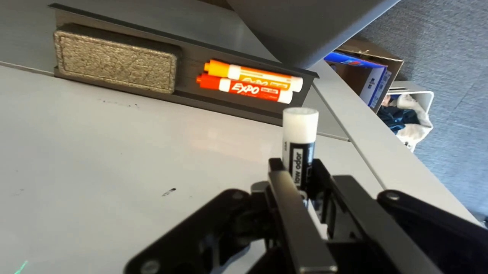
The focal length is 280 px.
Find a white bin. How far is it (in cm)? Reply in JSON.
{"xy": [414, 110], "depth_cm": 131.2}
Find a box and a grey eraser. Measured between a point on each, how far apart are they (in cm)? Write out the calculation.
Box: pixel (366, 72), depth ≈ 111.9 cm
Grey eraser: pixel (116, 61), depth ≈ 30.7 cm
Offset across the image ≈ 65.0 cm
Depth offset = 111.9 - 30.7 = 81.2 cm
Straight-line distance = sqrt(offset across the image^2 + depth offset^2) = sqrt(65.0^2 + 81.2^2) = 104.0 cm
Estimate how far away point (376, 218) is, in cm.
9.8
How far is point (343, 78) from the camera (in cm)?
121.1
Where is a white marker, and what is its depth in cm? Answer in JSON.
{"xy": [300, 129], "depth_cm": 14.3}
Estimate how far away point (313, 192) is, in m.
0.159
